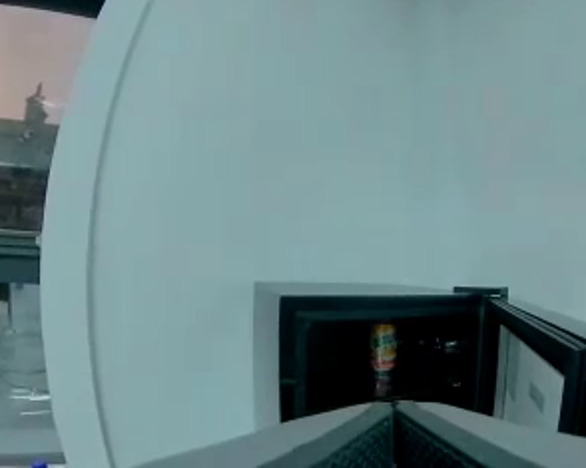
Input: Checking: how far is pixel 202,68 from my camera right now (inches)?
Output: 27.7
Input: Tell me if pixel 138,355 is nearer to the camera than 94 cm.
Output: Yep
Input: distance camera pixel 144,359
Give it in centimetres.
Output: 61.9
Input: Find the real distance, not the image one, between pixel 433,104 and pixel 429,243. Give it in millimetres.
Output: 513
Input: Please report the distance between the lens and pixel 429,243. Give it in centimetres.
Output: 91.8
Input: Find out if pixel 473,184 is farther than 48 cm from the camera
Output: Yep
